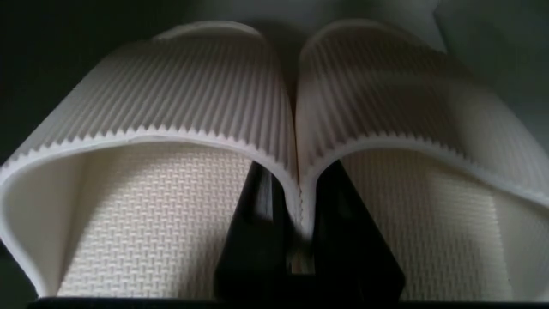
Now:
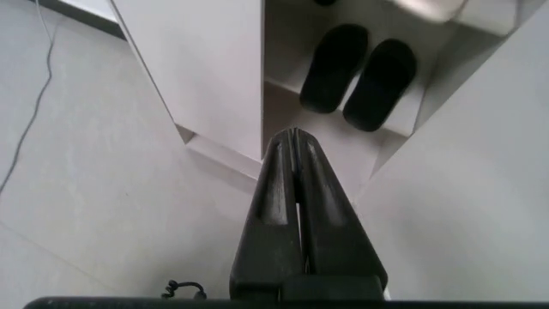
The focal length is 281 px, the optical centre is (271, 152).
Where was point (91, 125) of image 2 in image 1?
out of view
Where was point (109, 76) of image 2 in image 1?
out of view
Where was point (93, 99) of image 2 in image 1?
out of view
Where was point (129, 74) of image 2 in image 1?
out of view
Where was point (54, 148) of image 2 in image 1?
out of view
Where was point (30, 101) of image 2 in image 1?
out of view
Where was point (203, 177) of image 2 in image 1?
out of view
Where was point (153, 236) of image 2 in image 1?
out of view
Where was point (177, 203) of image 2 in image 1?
out of view
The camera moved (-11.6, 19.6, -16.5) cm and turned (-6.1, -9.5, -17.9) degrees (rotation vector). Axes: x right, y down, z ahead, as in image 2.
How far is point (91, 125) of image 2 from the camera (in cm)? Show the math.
Same point in image 1: out of view, so can't triangulate
Estimated depth: about 92.3 cm
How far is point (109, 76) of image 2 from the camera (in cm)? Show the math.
Same point in image 1: out of view, so can't triangulate
Estimated depth: about 100.6 cm
